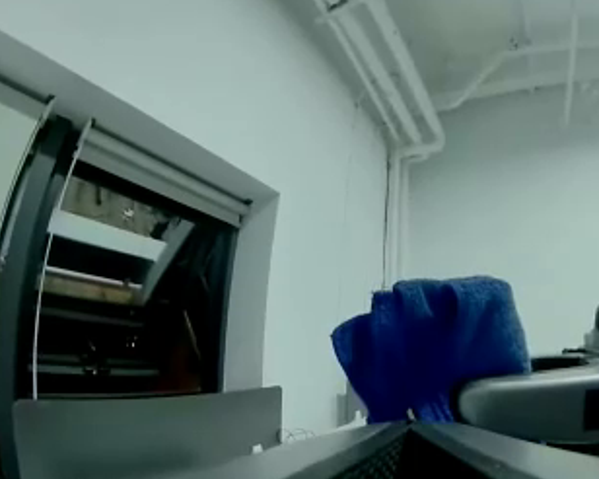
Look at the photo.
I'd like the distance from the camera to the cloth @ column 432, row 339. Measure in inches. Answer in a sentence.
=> The range from the camera to the cloth @ column 432, row 339 is 4.6 in.
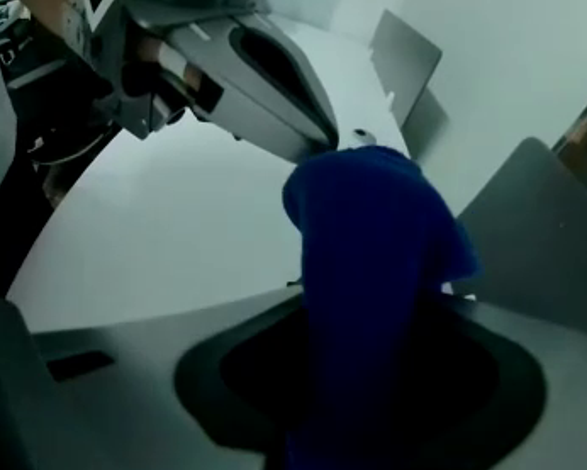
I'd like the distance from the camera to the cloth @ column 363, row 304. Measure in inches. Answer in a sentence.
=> The range from the camera to the cloth @ column 363, row 304 is 3.3 in.
